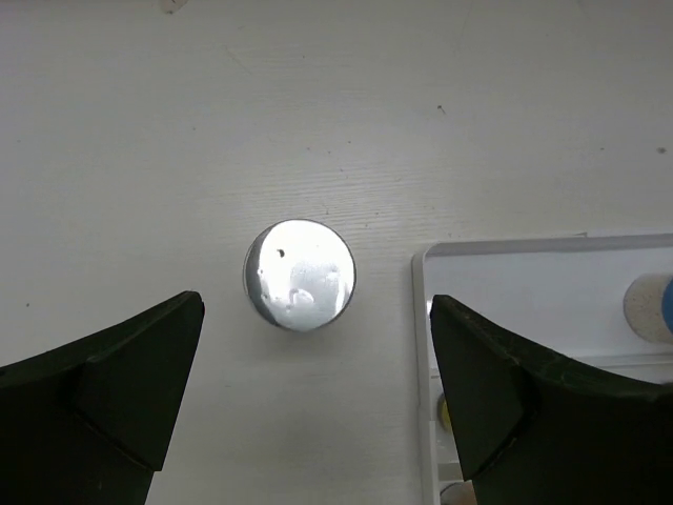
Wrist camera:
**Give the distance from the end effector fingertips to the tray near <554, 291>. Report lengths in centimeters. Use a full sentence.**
The tray near <554, 291> is located 28.6 cm from the end effector's fingertips.

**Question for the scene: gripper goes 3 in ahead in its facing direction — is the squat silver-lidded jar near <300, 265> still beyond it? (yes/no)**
No

